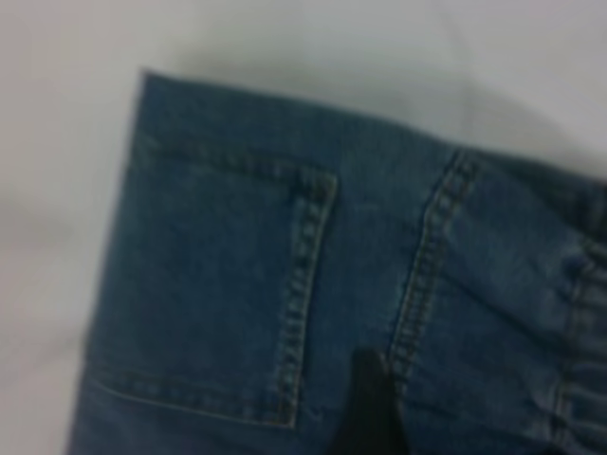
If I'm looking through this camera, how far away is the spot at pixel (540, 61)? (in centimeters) 26.4 cm
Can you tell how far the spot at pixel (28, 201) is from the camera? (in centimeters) 32.3 cm
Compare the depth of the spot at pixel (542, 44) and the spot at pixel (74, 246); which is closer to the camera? the spot at pixel (542, 44)
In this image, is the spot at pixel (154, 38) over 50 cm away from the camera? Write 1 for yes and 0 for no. 0
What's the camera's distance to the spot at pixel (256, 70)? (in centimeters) 29.5 cm
